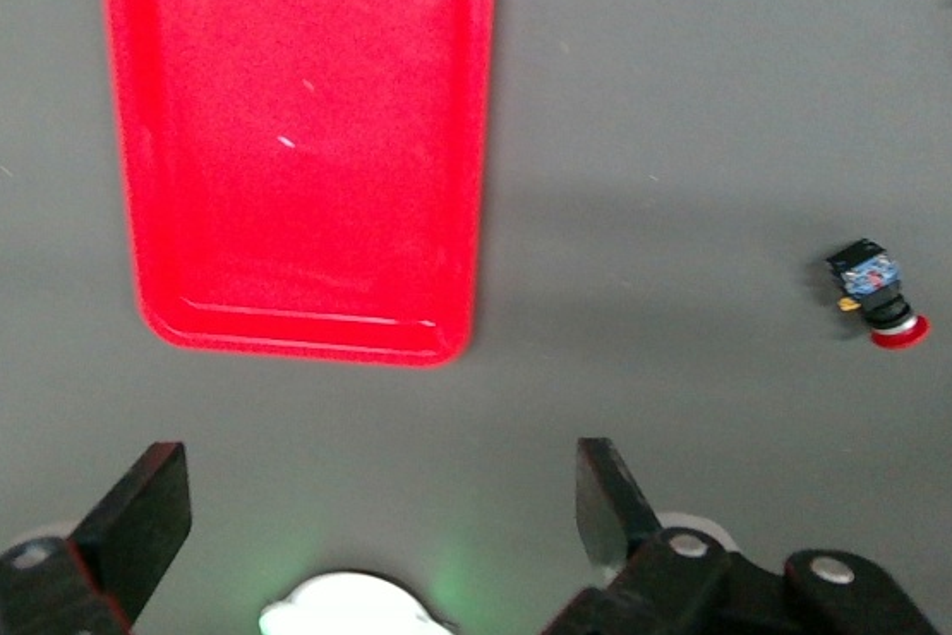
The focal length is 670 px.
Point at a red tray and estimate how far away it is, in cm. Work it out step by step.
Position in the image: (301, 133)
Edges: (119, 125), (485, 138)
Apparent size = √((485 - 119)² + (138 - 125)²) = 366 px
Physical size ≈ 26.9 cm
Depth = focal length × physical size / apparent size = 670 × 26.9 / 366 = 49.2 cm
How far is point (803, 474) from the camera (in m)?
0.566
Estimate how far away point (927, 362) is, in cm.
52.4
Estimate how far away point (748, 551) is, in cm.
59.6
